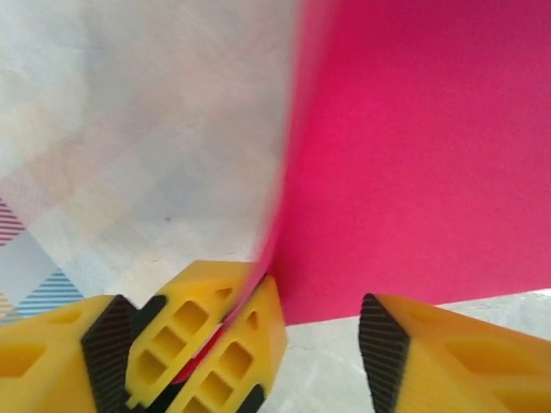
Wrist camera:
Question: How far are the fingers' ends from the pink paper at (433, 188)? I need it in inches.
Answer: 3.5 inches

